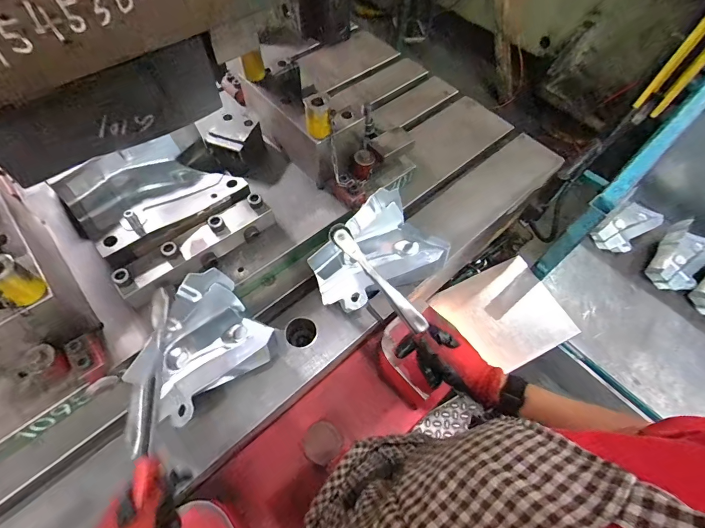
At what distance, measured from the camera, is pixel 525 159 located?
839 millimetres

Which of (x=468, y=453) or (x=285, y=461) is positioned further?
(x=285, y=461)

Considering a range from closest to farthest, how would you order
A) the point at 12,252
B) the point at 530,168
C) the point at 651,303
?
1. the point at 12,252
2. the point at 530,168
3. the point at 651,303

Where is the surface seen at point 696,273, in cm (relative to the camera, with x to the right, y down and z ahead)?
(100.8, 2.7, 107.3)

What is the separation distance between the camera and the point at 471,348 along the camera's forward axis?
48.7 centimetres

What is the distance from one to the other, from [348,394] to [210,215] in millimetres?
369

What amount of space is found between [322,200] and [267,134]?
19.3cm

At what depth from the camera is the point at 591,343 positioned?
0.986 metres

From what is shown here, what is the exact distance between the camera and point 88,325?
518 mm

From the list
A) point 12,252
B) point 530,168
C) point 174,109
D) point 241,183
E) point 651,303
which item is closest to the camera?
point 174,109

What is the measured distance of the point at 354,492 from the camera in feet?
1.331

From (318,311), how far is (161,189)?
1.077 ft

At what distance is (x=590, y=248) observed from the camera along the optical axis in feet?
3.841

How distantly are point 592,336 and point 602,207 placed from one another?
42.6 centimetres

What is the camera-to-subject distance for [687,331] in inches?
40.58

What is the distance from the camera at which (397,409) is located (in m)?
0.598

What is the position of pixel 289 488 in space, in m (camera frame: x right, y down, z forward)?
(-0.092, 0.328, 0.533)

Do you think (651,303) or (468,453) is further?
(651,303)

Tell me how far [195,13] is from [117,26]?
0.070 metres

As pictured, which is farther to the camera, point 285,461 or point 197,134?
point 197,134

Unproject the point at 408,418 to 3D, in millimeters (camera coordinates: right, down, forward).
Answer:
(91, 250, 590)

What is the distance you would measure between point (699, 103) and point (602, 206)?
2.251ft

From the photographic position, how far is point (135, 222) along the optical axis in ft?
1.828
